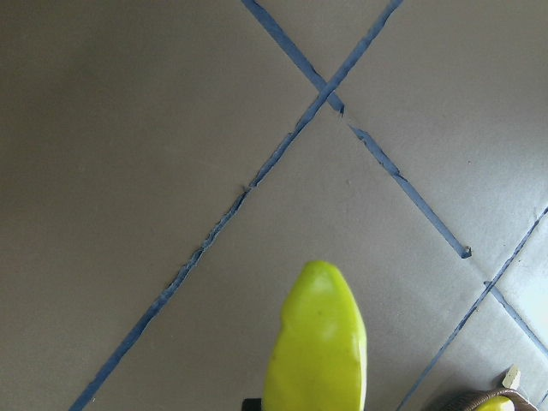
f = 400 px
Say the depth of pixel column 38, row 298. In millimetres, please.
289
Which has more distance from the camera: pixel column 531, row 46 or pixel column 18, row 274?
pixel column 531, row 46
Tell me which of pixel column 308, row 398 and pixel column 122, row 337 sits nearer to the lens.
pixel column 308, row 398
